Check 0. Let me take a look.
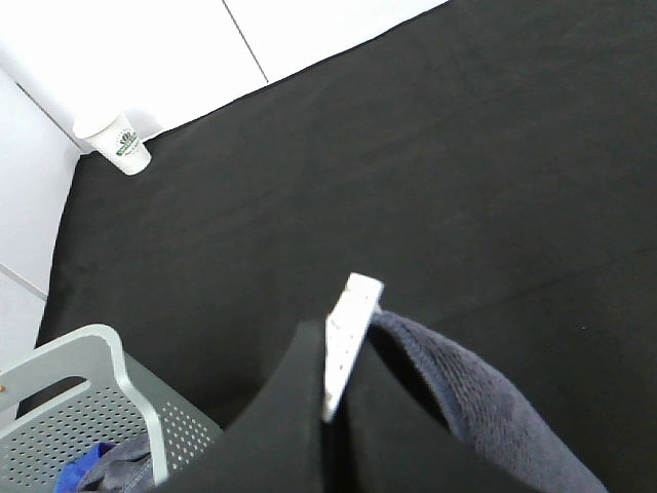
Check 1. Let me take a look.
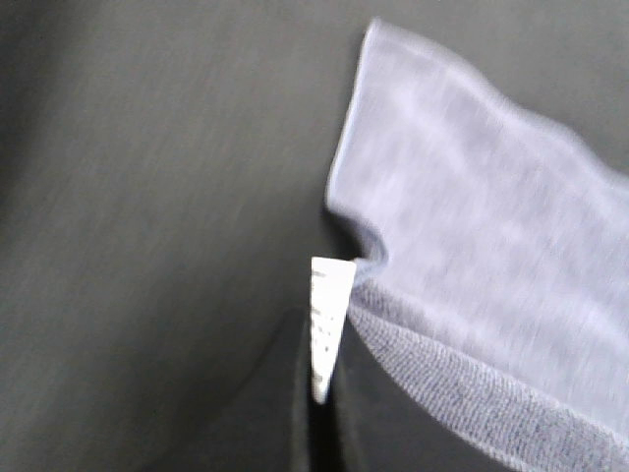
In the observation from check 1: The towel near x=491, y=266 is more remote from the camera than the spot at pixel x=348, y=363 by 6.8 inches.
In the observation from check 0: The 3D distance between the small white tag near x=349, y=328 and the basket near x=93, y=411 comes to 19.0 inches.
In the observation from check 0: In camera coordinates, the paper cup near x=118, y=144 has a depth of 34.8 inches.
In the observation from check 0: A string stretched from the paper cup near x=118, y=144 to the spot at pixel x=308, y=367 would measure 34.7 inches.
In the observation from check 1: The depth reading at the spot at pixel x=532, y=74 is 14.0 inches.
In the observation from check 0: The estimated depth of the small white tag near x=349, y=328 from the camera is 4.0 inches.
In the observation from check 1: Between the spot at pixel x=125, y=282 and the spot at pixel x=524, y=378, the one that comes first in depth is the spot at pixel x=125, y=282.
